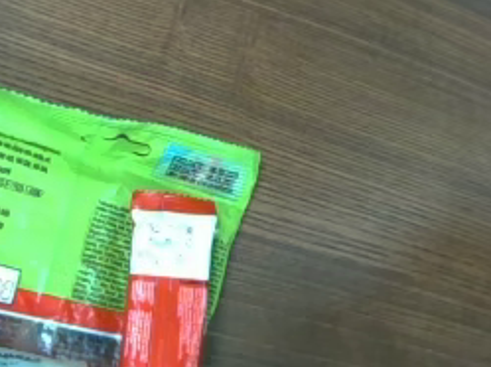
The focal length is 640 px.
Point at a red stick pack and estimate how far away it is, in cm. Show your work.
Pixel: (174, 220)
Edges: (125, 327), (202, 334)
Apparent size = √((202 − 125)² + (334 − 327)²) = 77 px
Physical size ≈ 2.8 cm
Depth = focal length × physical size ÷ apparent size = 640 × 2.8 ÷ 77 = 23.3 cm
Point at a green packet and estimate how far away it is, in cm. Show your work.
Pixel: (2, 227)
Edges: (35, 319), (85, 114)
Apparent size = √((85 − 35)² + (319 − 114)²) = 211 px
Physical size ≈ 7.5 cm
Depth = focal length × physical size ÷ apparent size = 640 × 7.5 ÷ 211 = 22.7 cm
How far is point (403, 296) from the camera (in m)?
0.312
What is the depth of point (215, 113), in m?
0.292
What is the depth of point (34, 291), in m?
0.227
